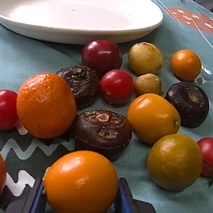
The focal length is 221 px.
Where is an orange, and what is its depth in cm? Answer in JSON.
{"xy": [80, 185], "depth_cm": 10.1}
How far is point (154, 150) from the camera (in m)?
0.137
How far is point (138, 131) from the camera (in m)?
0.156
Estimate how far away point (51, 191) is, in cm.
10.6
